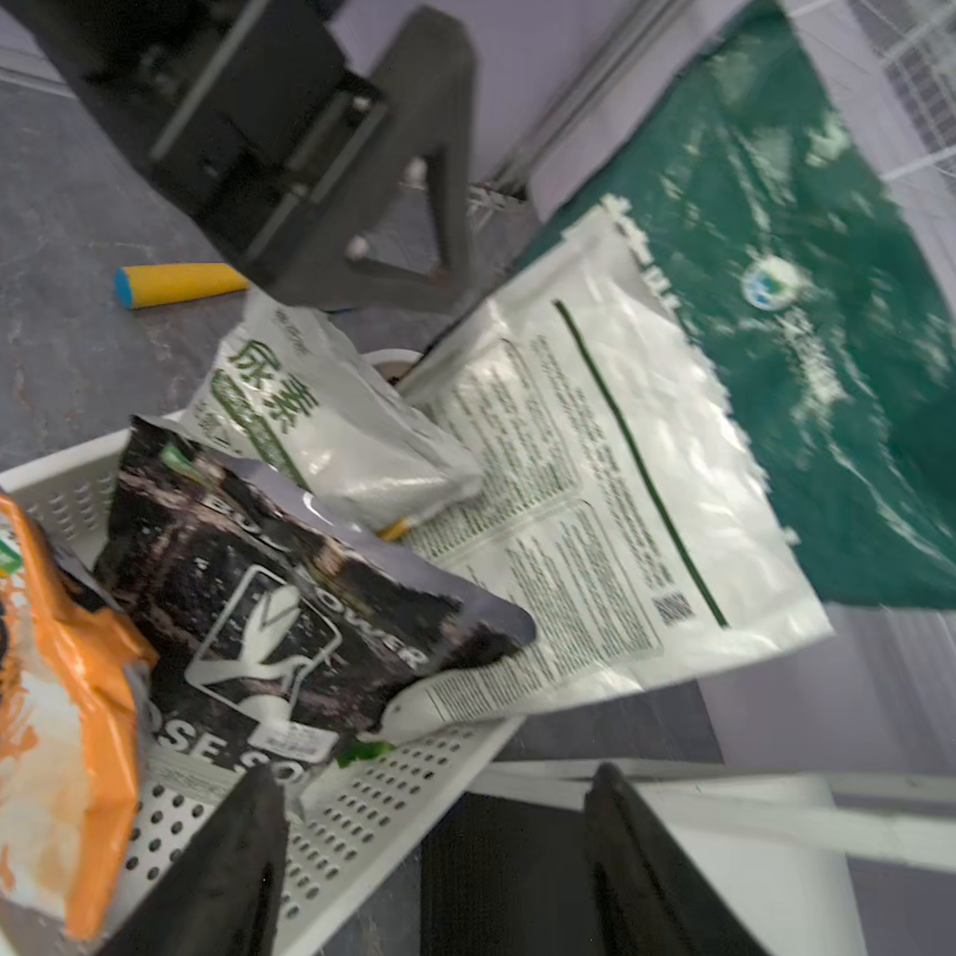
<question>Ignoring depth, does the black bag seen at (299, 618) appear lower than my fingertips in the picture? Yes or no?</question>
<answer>No.</answer>
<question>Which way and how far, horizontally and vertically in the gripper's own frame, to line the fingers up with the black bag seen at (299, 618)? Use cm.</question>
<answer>To line the gripper up with the black bag seen at (299, 618) in its own frame, it should move 6.1 cm left and 7.8 cm down.</answer>
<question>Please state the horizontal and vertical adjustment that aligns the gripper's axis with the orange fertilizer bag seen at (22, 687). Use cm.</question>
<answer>To line the gripper up with the orange fertilizer bag seen at (22, 687) in its own frame, it should move 13.4 cm left and 5.1 cm down.</answer>
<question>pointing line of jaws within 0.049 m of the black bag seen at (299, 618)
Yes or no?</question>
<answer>no</answer>
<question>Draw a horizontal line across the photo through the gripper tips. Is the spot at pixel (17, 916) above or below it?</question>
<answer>In the photo, the spot at pixel (17, 916) is below the gripper tips.</answer>
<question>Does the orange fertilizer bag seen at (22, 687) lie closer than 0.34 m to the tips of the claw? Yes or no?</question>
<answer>yes</answer>
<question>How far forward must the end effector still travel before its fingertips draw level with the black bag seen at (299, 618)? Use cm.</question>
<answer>I'd say 13.9 cm.</answer>
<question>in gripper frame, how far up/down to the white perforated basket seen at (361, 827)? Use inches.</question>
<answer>For the arm to point straight at the white perforated basket seen at (361, 827), its up/down shift in the tool frame is 8.1 in down.</answer>
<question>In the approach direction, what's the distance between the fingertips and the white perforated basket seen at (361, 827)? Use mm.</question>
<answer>The white perforated basket seen at (361, 827) is 131 mm ahead.</answer>
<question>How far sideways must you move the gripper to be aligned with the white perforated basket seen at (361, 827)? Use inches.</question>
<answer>I'd say 1.5 in left.</answer>
